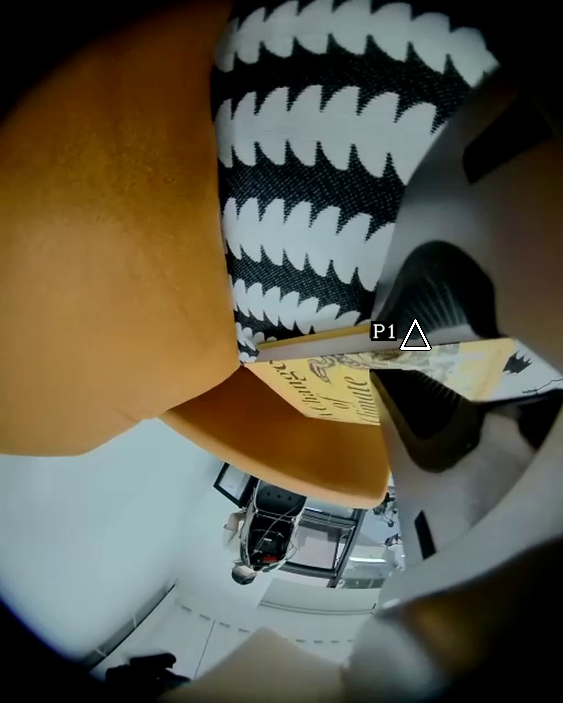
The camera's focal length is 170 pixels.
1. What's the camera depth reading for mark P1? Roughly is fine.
The depth is 9 cm.
